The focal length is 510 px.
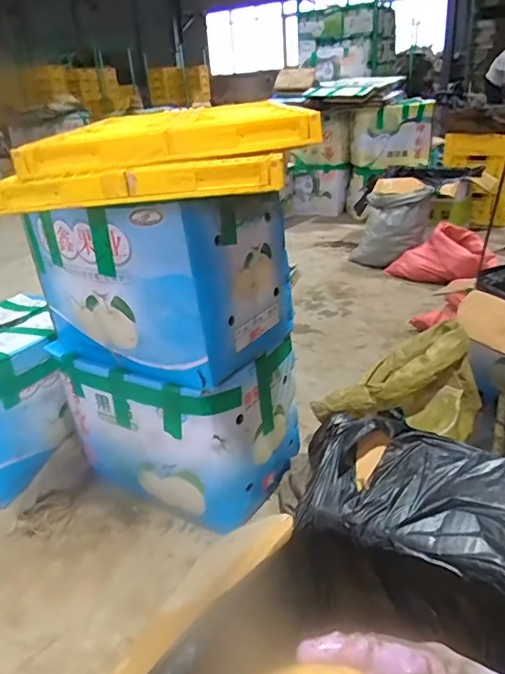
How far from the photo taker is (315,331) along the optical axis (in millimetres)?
2109

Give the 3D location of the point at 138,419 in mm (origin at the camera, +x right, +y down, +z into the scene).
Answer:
(-232, 168, 1031)

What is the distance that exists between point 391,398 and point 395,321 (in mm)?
1058

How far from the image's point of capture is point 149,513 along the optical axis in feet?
3.743

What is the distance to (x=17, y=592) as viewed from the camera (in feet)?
3.238

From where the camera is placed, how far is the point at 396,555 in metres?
0.572

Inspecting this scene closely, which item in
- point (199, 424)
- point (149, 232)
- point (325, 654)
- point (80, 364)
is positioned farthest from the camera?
point (80, 364)

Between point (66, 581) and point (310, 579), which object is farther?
point (66, 581)

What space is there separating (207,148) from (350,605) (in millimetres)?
594

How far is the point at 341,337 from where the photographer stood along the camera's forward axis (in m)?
1.987

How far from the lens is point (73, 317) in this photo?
1.035 metres

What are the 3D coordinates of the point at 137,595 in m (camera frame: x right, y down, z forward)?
(-0.216, 0.486, 0.952)

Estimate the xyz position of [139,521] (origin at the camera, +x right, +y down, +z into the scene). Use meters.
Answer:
(-0.249, 0.408, 1.119)

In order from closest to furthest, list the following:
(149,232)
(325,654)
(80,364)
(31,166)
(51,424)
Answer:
(325,654) < (31,166) < (149,232) < (80,364) < (51,424)

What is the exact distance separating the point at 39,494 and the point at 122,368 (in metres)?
0.444

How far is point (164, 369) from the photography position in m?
0.951

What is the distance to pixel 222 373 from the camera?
92.6 centimetres

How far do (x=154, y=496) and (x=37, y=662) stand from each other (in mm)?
360

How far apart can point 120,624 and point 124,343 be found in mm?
505

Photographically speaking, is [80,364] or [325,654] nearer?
[325,654]

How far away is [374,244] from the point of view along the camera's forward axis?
2720 mm

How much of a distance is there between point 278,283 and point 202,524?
21.06 inches

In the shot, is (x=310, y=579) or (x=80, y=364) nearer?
(x=310, y=579)
